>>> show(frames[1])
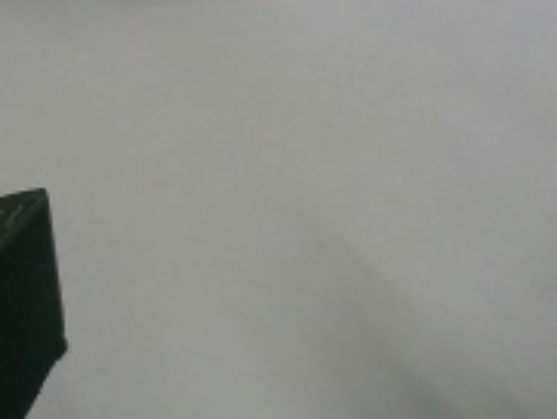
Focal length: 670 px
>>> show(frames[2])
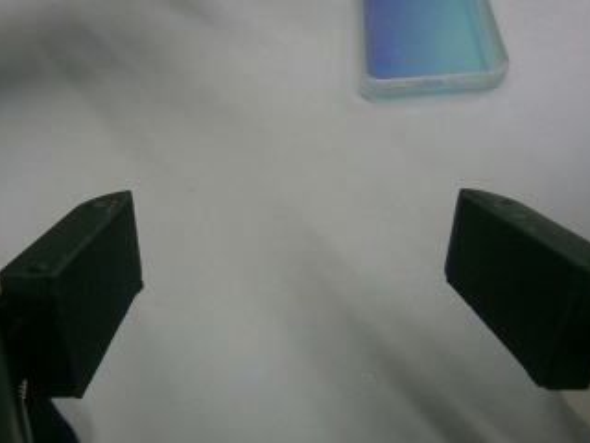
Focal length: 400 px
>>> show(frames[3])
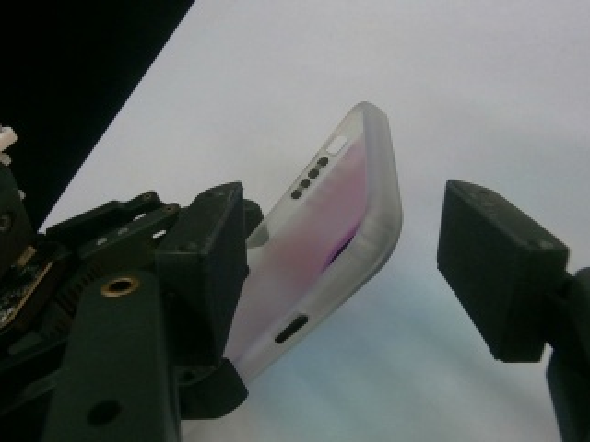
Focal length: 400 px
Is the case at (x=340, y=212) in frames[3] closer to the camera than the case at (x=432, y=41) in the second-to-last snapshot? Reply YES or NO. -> YES
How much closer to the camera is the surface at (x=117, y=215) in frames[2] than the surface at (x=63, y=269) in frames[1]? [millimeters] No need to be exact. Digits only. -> 107
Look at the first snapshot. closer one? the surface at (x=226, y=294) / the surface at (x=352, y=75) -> surface at (x=226, y=294)
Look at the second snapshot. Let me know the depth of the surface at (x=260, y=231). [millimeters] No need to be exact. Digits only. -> 185
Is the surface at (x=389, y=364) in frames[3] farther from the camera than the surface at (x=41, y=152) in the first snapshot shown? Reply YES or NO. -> NO
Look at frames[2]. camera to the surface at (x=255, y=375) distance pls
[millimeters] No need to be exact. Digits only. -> 151
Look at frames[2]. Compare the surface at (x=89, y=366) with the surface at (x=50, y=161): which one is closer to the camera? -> surface at (x=89, y=366)
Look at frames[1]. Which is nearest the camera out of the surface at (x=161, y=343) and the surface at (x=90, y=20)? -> surface at (x=161, y=343)
